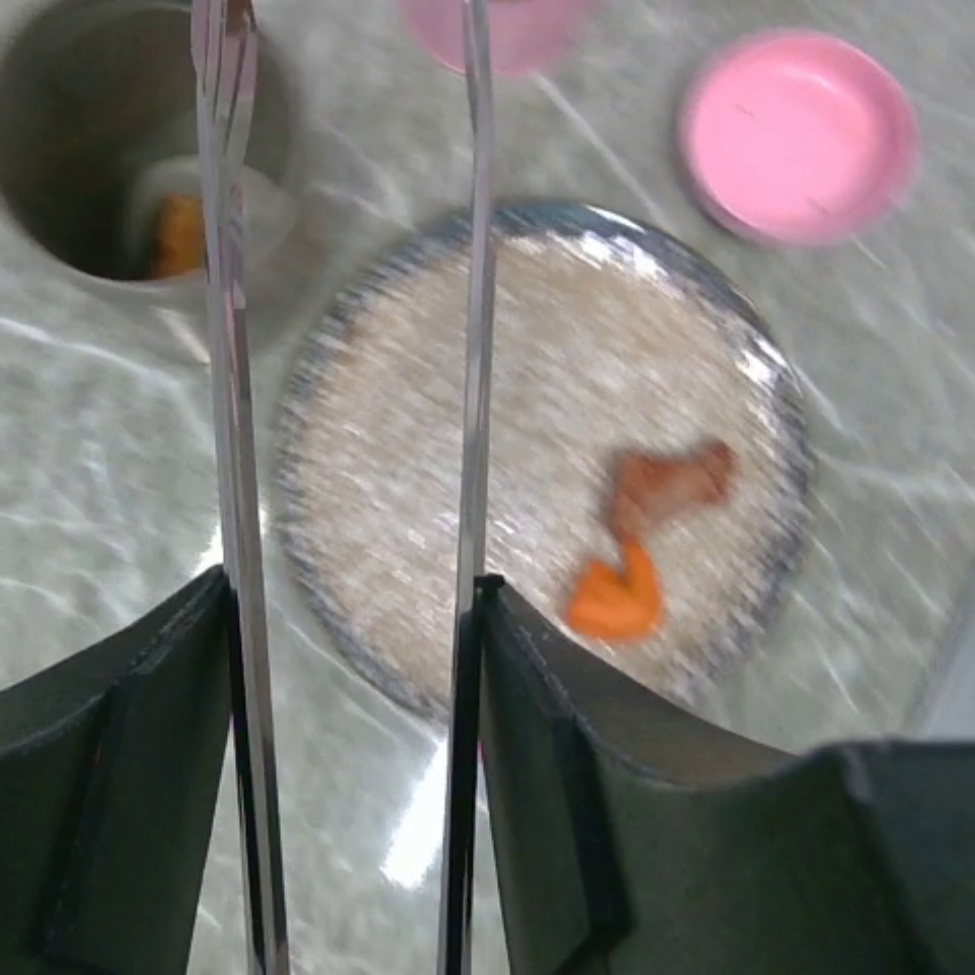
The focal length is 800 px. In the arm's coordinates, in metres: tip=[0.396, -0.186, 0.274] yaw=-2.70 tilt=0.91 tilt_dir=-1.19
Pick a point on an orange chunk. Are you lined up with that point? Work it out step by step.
Orange chunk: at (616, 594)
Going straight down, the gripper lands at: (343, 543)
Gap right in the image: about 0.136 m
Gap up in the image: about -0.024 m
Image right, in the arm's axes = (cos(yaw), sin(yaw)) = (cos(-2.70), sin(-2.70)) = (-0.904, -0.427)
Image up, in the arm's axes = (-sin(yaw), cos(yaw)) = (0.427, -0.904)
Move = gap right * image right + gap up * image up = 0.136 * (-0.904, -0.427) + (-0.024) * (0.427, -0.904) = (-0.133, -0.036) m
New position = tip + move = (0.396, -0.186) + (-0.133, -0.036) = (0.263, -0.222) m
Distance to move = sqrt((-0.133)^2 + (-0.036)^2) = 0.138 m
Lined up (within 0.02 m)? 0.138 >= 0.02, so no
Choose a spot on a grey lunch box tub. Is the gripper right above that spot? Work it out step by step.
Grey lunch box tub: at (128, 122)
Going straight down, the gripper lands at: (343, 543)
Gap right in the image: about -0.093 m
Gap up in the image: about 0.179 m
Image right, in the arm's axes = (cos(yaw), sin(yaw)) = (cos(-2.70), sin(-2.70)) = (-0.904, -0.427)
Image up, in the arm's axes = (-sin(yaw), cos(yaw)) = (0.427, -0.904)
Move = gap right * image right + gap up * image up = -0.093 * (-0.904, -0.427) + 0.179 * (0.427, -0.904) = (0.161, -0.122) m
New position = tip + move = (0.396, -0.186) + (0.161, -0.122) = (0.557, -0.308) m
Distance to move = sqrt(0.161^2 + (-0.122)^2) = 0.202 m
Lined up (within 0.02 m)? 0.202 >= 0.02, so no
